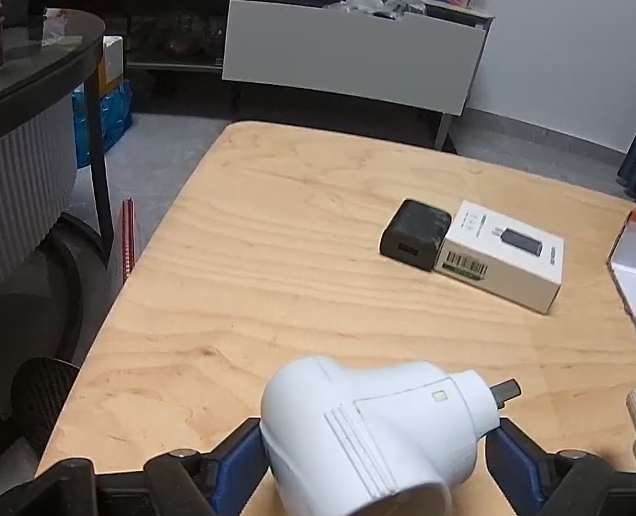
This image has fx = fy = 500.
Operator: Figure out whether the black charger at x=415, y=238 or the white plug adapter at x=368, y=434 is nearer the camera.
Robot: The white plug adapter.
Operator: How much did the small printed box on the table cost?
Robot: The photo doesn't show a price, so I can't tell what it cost.
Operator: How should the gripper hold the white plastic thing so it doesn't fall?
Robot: Firmly, by its opposite sides.
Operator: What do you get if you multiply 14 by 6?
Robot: Multiplying 14 by 6 gives 84.
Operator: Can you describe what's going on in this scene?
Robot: A gripper with dark blue pads is holding a white plastic device with a metal prong over a light wooden table. A small black object and a white printed box sit side by side on the table. Behind it are a grey floor, some furniture and a blue bag.
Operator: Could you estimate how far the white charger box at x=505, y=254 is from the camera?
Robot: About 28 cm.
